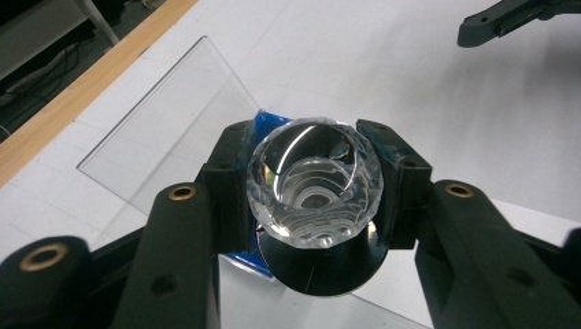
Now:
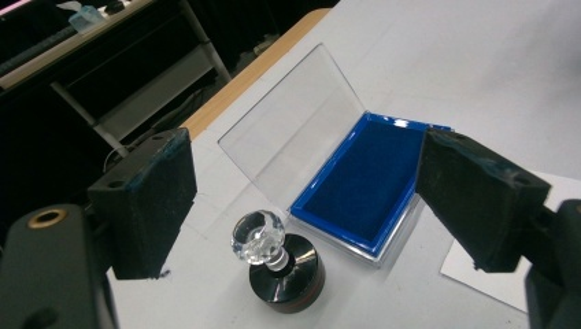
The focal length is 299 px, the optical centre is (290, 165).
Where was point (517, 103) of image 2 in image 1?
[398, 105]
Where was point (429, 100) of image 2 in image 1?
[323, 97]
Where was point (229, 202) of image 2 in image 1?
[109, 218]
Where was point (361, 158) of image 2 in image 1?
hidden
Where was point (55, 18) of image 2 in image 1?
out of view
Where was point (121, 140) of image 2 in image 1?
out of view
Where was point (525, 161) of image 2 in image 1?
hidden
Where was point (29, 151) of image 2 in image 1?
out of view
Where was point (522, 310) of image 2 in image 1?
[394, 312]
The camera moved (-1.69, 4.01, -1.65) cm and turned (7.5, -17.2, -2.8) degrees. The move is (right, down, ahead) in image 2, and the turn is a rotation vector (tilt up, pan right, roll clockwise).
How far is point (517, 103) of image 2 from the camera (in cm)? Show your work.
In image 1: (398, 105)
Lens distortion: small
Corrected for the turn = (398, 105) rotated by (-7.5, 17.2, 2.8) degrees = (515, 147)
Shift in y = 147 - 103 = 44 px
Pixels from centre = 147 - 165 = -18 px
Depth = (focal length * move down - pixels from centre * move ahead) / shift = (299 * 4.01 - (-18) * (-1.65)) / 44 = (1198.99 - 29.7) / 44 = 1169.29 / 44 = 26.6 cm
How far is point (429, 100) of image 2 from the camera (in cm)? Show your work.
In image 1: (323, 97)
Lens distortion: small
Corrected for the turn = (323, 97) rotated by (-7.5, 17.2, 2.8) degrees = (421, 138)
Shift in y = 138 - 100 = 38 px
Pixels from centre = 138 - 165 = -27 px
Depth = (focal length * move down - pixels from centre * move ahead) / shift = (299 * 4.01 - (-27) * (-1.65)) / 38 = (1198.99 - 44.55) / 38 = 1154.44 / 38 = 30.4 cm
